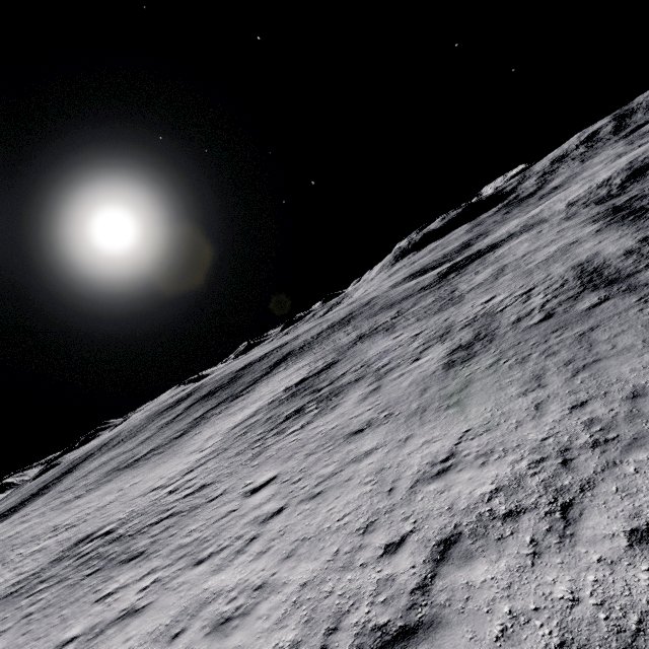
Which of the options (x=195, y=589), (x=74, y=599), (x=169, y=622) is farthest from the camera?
(x=74, y=599)

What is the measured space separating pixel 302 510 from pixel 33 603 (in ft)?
41.4

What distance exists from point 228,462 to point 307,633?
15.1 m

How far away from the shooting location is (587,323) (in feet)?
41.5

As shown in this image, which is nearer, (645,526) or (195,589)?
(645,526)

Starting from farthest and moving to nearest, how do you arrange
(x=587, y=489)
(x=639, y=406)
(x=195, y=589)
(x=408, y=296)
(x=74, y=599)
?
(x=408, y=296) → (x=74, y=599) → (x=195, y=589) → (x=639, y=406) → (x=587, y=489)

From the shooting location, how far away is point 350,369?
26453 mm

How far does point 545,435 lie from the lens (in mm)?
7867

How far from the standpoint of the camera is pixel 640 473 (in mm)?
5691

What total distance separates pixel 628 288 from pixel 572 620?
14624mm

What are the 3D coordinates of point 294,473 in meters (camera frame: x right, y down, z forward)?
(-1.22, 6.04, 13.19)

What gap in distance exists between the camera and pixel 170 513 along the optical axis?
51.9 feet

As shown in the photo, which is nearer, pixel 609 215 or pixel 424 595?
pixel 424 595

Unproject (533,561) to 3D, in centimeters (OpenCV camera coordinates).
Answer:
(330, 373, 511)

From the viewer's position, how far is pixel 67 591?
12617 mm

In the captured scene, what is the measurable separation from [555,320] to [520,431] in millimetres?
8453

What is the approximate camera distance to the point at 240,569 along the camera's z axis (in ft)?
28.2

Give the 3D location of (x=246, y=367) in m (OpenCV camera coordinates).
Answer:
(-15.40, 8.56, 64.44)

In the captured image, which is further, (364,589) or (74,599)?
(74,599)

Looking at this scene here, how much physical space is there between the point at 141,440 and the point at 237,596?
52303 millimetres

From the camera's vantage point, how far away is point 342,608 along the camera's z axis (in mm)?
5883

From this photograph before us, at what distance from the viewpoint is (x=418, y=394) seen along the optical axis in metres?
14.6

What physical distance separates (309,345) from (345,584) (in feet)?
149
